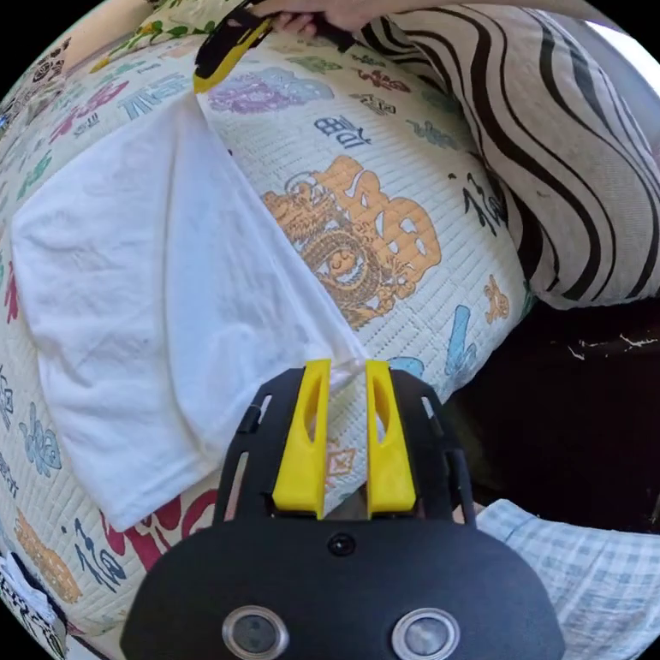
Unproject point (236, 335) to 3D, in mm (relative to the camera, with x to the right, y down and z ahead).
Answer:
(-61, 3, 153)

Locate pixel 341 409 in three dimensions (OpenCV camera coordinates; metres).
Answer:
(0.007, 0.055, 0.161)

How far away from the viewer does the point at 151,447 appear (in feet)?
0.400

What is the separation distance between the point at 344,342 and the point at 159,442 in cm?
14.3

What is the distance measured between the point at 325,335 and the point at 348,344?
0.056 feet

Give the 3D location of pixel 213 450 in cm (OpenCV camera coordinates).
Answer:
(-7.5, 7.4, 13.0)

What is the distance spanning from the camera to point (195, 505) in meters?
0.121

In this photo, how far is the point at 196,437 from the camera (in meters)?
0.131

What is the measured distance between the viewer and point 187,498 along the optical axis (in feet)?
0.398

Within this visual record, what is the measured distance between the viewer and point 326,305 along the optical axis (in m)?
0.164

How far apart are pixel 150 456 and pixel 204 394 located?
6.0 cm

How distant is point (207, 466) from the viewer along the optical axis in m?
0.127

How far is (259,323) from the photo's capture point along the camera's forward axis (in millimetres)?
158

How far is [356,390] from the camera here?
0.165 m

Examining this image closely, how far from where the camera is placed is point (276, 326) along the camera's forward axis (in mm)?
159
